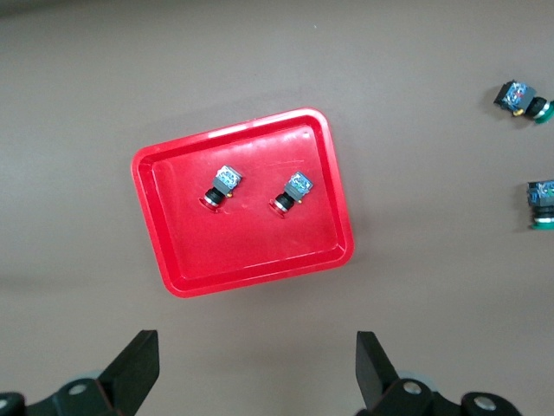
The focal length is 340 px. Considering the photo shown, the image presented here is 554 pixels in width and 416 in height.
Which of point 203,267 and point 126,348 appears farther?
point 203,267

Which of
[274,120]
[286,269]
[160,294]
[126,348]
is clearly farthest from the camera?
[160,294]

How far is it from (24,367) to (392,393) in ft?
2.62

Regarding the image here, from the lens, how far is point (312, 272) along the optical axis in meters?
0.59

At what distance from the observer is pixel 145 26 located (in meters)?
0.54

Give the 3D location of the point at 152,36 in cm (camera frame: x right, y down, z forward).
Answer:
(-20.7, -28.5, 54.3)

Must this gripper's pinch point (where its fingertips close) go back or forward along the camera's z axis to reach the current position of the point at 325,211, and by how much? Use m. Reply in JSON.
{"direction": "forward", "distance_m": 0.402}

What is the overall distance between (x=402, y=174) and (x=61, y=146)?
58.6 cm

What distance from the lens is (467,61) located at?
0.52m

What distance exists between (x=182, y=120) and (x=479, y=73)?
48.5 centimetres

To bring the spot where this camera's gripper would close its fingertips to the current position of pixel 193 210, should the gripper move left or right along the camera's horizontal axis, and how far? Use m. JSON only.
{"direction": "left", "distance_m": 0.139}

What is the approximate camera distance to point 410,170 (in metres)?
0.55

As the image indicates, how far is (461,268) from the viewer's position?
22.43 inches

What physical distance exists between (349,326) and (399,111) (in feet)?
1.24

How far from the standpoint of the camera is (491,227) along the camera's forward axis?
55.7cm

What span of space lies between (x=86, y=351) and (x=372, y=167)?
0.63m

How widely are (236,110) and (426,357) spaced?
544 millimetres

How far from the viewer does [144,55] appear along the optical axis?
549mm

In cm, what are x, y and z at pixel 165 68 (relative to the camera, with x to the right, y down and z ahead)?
(-18.8, -23.5, 55.0)

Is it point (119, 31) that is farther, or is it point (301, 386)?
point (301, 386)

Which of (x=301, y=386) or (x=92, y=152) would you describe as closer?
(x=92, y=152)

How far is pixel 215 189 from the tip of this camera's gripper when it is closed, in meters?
0.40

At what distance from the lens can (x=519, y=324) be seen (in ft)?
1.90

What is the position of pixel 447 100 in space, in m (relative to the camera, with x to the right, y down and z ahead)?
(0.268, -0.177, 0.532)

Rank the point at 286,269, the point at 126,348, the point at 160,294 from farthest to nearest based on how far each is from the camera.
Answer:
the point at 160,294
the point at 286,269
the point at 126,348

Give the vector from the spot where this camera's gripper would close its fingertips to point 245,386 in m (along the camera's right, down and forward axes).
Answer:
(-0.054, 0.266, 0.461)

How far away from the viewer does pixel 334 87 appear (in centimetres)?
53.9
